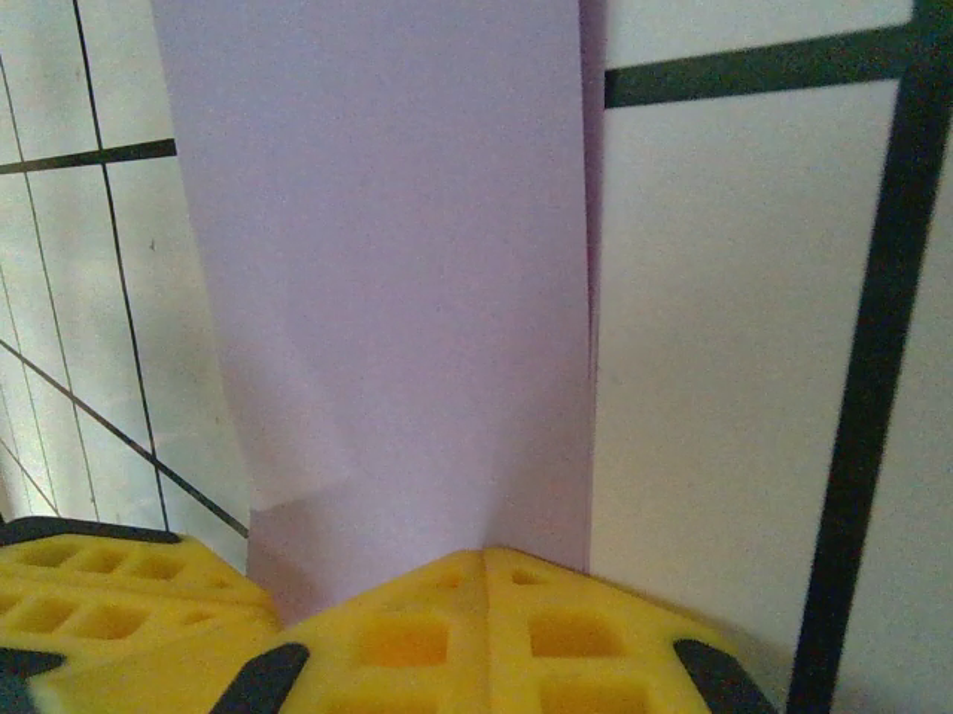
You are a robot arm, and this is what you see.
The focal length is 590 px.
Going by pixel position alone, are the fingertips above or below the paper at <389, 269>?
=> below
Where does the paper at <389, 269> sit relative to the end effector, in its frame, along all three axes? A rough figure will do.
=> left: 1cm, up: 5cm, forward: 2cm
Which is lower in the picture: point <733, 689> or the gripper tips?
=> point <733, 689>
